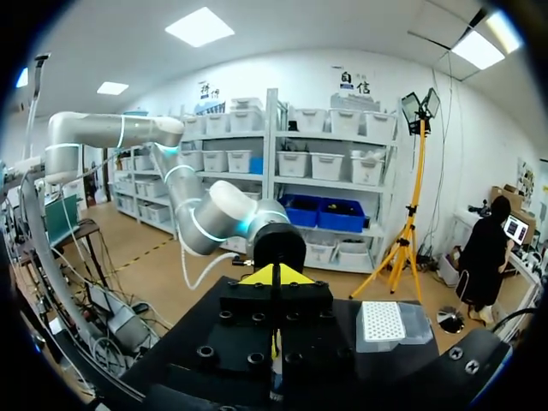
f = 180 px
which nearer the tip box at (383, 321) vs the spot at (294, 134)	the tip box at (383, 321)
which nearer the spot at (149, 304) vs the spot at (177, 102)	the spot at (149, 304)
which nearer the spot at (203, 336) vs the spot at (187, 88)	the spot at (203, 336)
the spot at (154, 306) z-depth	1.05 m
the spot at (318, 173) observed depth	1.55 m
